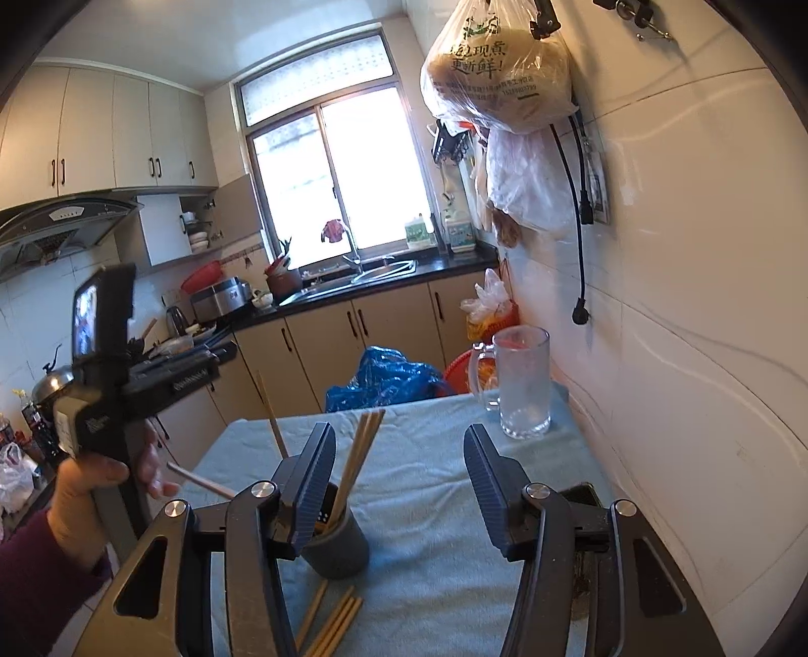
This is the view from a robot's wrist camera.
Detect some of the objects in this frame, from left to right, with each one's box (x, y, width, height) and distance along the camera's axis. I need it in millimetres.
- metal kettle: [166, 306, 23, 31]; 1554 mm
- red plastic bowl: [180, 260, 43, 35]; 1758 mm
- silver rice cooker: [190, 277, 61, 46]; 1474 mm
- dark gray cup: [301, 484, 69, 96]; 262 mm
- blue plastic bag: [325, 346, 129, 66]; 917 mm
- metal kitchen sink: [351, 260, 66, 25]; 1607 mm
- white plastic bag: [460, 268, 52, 56]; 1133 mm
- clear glass mug: [468, 325, 82, 114]; 373 mm
- white plastic bag: [487, 129, 88, 111]; 505 mm

